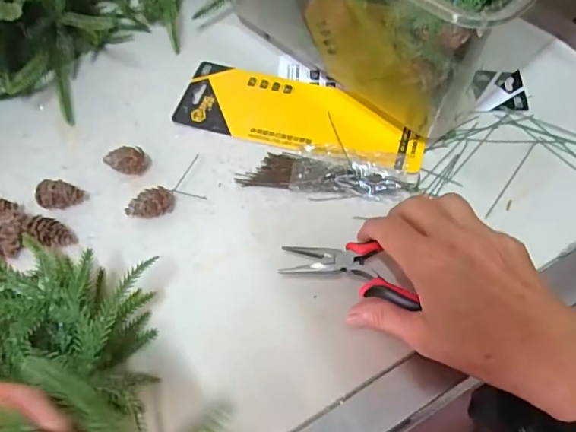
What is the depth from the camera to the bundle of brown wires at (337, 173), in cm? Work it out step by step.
Opposite edges: (247, 172), (416, 190)
Physical size parallel to the image plane ≈ 13.9 cm
Apparent size = √((416 - 247)² + (190 - 172)²) = 170 px
Focal length ≈ 470 px
Distance = focal length · physical size / apparent size = 470 · 13.9 / 170 = 38.4 cm
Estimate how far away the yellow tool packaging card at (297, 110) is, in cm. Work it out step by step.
Opposite edges: (183, 94), (425, 143)
Physical size parallel to the image plane ≈ 21.9 cm
Apparent size = √((425 - 183)² + (143 - 94)²) = 247 px
Distance = focal length · physical size / apparent size = 470 · 21.9 / 247 = 41.7 cm
